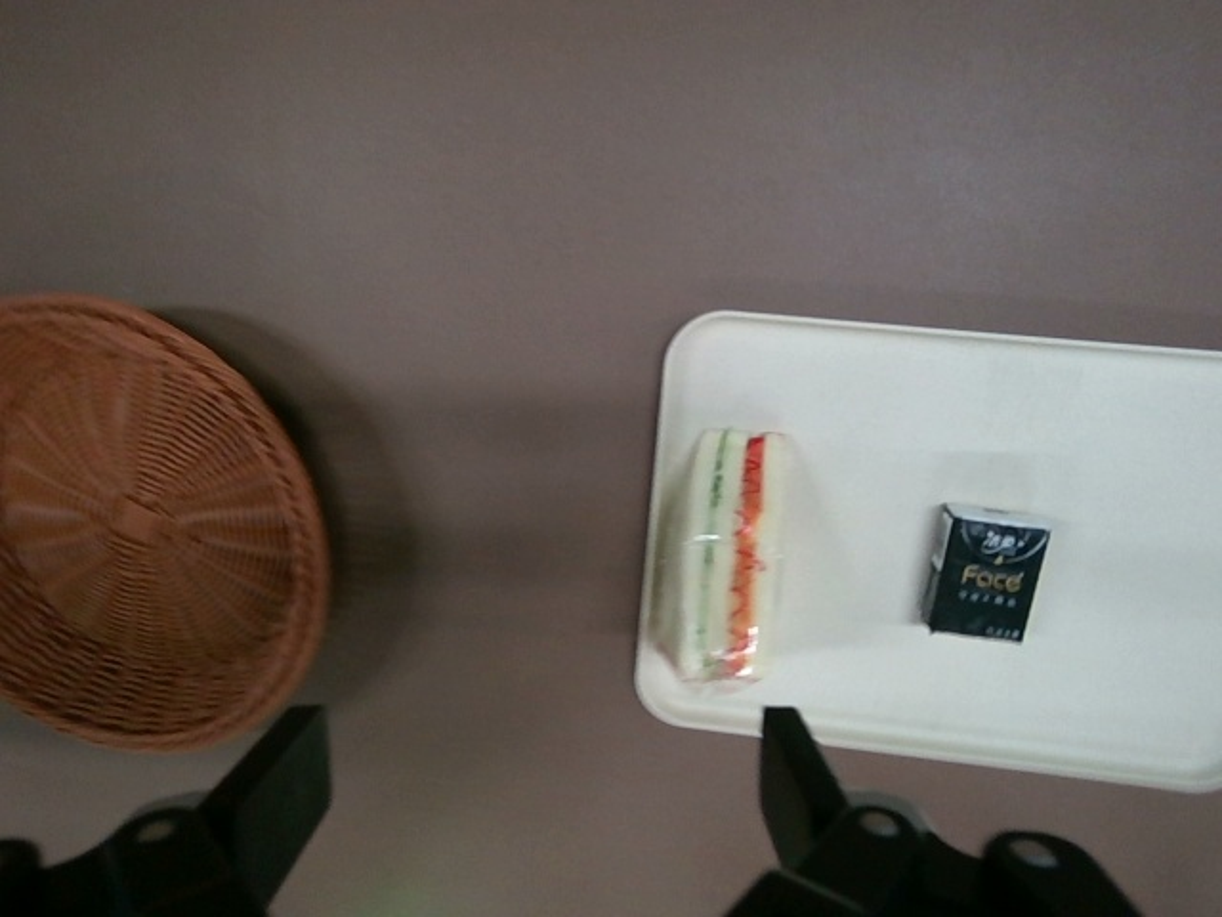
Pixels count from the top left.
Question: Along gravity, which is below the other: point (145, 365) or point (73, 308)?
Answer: Point (145, 365).

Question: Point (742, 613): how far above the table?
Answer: 8.3 centimetres.

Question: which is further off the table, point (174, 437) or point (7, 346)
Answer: Point (7, 346).

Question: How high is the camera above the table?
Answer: 43.9 centimetres.

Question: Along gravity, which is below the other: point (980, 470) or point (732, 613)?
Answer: Point (980, 470).

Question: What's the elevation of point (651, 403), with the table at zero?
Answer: 0.0 centimetres.

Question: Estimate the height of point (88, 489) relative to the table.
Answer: 1.7 centimetres.

